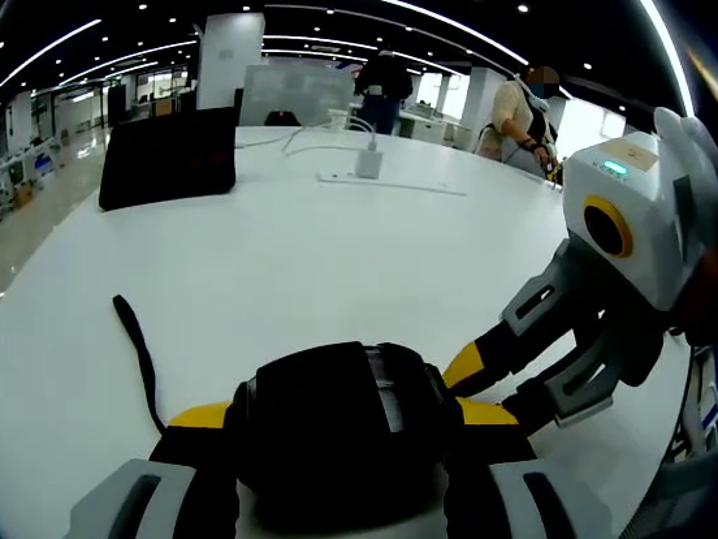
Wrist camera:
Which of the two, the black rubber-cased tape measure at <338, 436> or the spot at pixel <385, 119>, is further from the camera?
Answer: The farther one is the spot at pixel <385, 119>.
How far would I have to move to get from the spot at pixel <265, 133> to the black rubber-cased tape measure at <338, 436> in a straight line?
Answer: Around 91.0 centimeters, point to point.
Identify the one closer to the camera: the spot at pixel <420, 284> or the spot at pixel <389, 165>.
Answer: The spot at pixel <420, 284> is closest.
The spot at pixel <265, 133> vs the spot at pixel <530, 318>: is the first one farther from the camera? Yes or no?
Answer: yes
